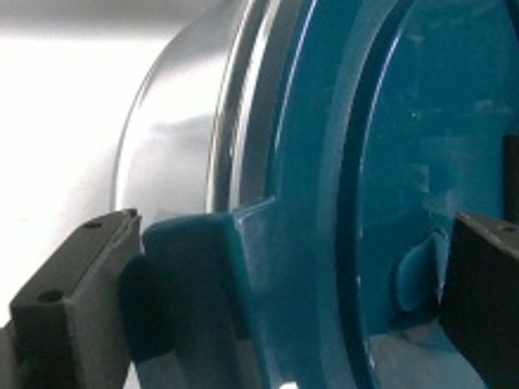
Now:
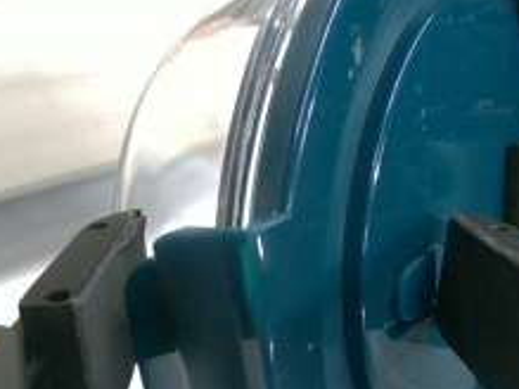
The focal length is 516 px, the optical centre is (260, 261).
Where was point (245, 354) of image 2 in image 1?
moved
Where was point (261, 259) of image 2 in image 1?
moved
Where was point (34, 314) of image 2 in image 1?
on the gripper
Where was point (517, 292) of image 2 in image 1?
on the gripper
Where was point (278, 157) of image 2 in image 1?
moved
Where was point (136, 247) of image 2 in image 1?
on the gripper
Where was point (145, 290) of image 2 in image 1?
on the gripper
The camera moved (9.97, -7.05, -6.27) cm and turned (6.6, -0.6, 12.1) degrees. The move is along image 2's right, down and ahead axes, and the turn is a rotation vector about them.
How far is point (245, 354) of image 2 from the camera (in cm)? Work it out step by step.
Match in image 1: it moved, so can't triangulate
Estimated depth ~ 8.0 cm
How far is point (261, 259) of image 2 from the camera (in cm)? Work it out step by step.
Match in image 1: it moved, so can't triangulate
Estimated depth ~ 7.7 cm
